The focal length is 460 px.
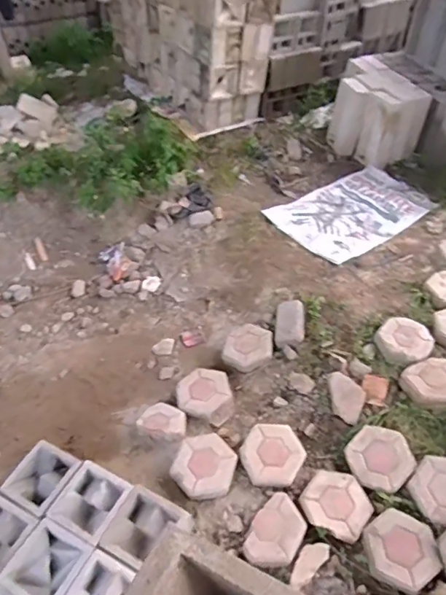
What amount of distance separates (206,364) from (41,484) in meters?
0.738

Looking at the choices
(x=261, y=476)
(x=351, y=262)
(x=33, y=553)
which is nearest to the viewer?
(x=33, y=553)

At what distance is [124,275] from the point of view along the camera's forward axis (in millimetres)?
2300

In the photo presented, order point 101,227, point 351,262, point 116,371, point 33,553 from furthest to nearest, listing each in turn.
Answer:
point 101,227
point 351,262
point 116,371
point 33,553

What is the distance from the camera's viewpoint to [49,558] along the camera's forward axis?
4.439 feet

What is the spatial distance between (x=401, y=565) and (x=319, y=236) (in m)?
1.498

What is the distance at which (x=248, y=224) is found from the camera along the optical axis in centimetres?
249.6

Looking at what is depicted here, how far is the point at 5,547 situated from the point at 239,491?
0.729m

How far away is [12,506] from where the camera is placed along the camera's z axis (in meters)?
1.452

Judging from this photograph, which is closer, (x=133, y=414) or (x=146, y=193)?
(x=133, y=414)

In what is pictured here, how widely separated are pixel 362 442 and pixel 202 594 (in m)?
1.300

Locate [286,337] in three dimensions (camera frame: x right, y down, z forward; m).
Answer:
(0.260, 0.162, 1.891)

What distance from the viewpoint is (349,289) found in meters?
2.111

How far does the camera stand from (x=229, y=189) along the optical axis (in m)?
2.762

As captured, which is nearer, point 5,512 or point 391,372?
point 5,512

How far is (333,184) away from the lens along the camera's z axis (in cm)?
274.6

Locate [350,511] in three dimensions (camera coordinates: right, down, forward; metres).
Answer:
(0.396, 0.662, 1.435)

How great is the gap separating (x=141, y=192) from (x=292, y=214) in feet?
2.847

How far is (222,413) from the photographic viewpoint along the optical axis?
1.732 meters

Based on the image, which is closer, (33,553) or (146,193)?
(33,553)

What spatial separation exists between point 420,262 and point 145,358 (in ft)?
4.492

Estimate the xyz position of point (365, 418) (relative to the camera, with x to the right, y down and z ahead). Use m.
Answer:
(0.503, 0.428, 1.635)

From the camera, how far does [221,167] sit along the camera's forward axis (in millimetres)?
2869
